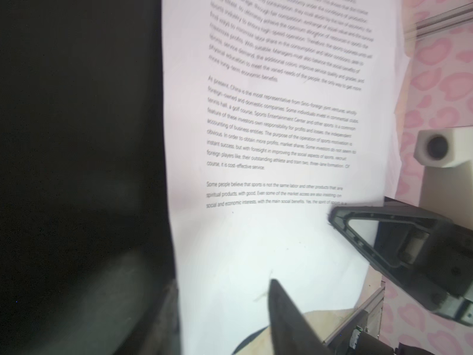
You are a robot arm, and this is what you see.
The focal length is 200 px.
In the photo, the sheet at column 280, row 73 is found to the right of the gripper.
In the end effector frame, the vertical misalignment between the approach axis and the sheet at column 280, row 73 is 8.6 cm up.
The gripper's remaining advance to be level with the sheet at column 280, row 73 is 11.1 cm.
